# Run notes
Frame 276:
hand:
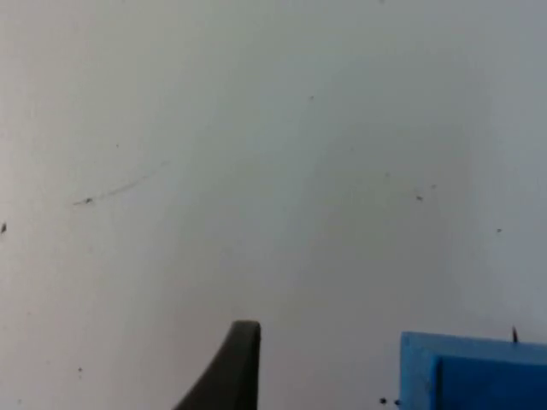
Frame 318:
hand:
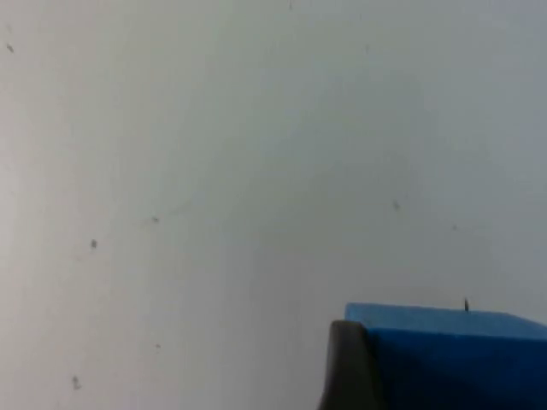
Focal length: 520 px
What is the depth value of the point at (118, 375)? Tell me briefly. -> The depth of the point at (118, 375) is 24.9 cm.
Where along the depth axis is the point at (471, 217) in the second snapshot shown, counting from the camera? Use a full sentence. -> The distance from the camera to the point at (471, 217) in the second snapshot shown is 23.1 cm.
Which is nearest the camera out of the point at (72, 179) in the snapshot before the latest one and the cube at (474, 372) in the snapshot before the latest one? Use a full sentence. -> Looking at the point at (72, 179) in the snapshot before the latest one and the cube at (474, 372) in the snapshot before the latest one, the camera sits closer to the cube at (474, 372) in the snapshot before the latest one.
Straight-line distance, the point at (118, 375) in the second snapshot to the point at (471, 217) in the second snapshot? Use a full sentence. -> The distance from the point at (118, 375) in the second snapshot to the point at (471, 217) in the second snapshot is 17.8 cm.
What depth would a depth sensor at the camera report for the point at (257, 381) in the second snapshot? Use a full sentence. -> The point at (257, 381) in the second snapshot sits 24.0 cm from the camera.
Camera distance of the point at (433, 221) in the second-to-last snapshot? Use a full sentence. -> The z-distance from the camera to the point at (433, 221) in the second-to-last snapshot is 17.3 cm.
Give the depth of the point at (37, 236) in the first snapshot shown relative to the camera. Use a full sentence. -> The point at (37, 236) in the first snapshot shown lies at roughly 18.9 cm from the camera.
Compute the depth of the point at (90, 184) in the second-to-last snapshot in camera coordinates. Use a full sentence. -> The camera sees the point at (90, 184) in the second-to-last snapshot at a depth of 19.0 cm.
